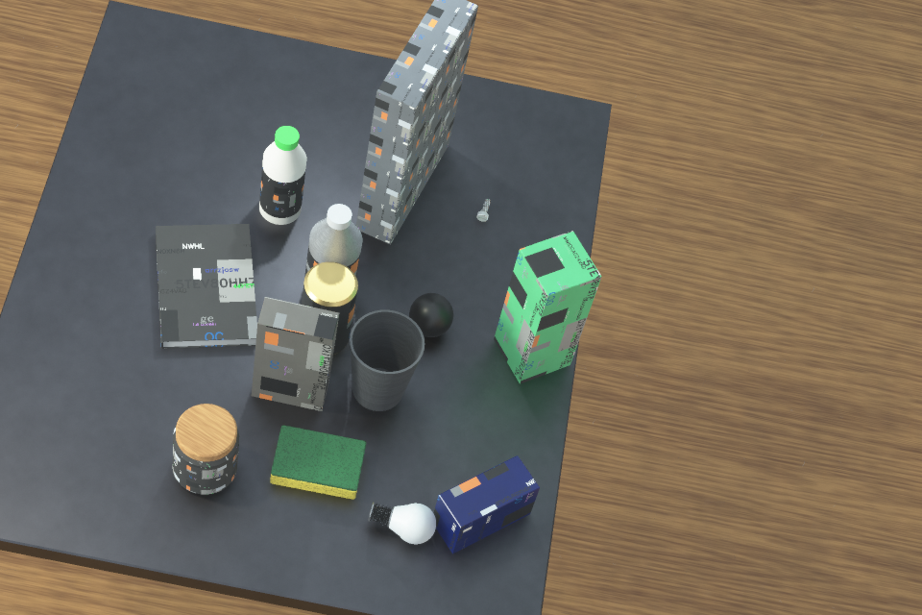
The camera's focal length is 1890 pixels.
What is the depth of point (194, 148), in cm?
253.8
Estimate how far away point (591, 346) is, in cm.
337.8
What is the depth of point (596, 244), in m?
3.503
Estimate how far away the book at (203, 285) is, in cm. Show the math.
Real size ~ 11.9 cm
Edge pixels: (159, 288), (253, 283)
Apparent size = sqrt((253 - 159)**2 + (288 - 283)**2) = 94 px
Depth = focal length * real size / apparent size = 1890 * 11.9 / 94 = 239.3 cm
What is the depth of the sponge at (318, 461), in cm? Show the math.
Real size ~ 10.5 cm
Edge pixels: (274, 453), (360, 470)
Apparent size = sqrt((360 - 274)**2 + (470 - 453)**2) = 88 px
Depth = focal length * real size / apparent size = 1890 * 10.5 / 88 = 225.5 cm
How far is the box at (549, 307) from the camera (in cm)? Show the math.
Real size ~ 10.3 cm
Edge pixels: (506, 295), (586, 318)
Apparent size = sqrt((586 - 506)**2 + (318 - 295)**2) = 83 px
Depth = focal length * real size / apparent size = 1890 * 10.3 / 83 = 234.5 cm
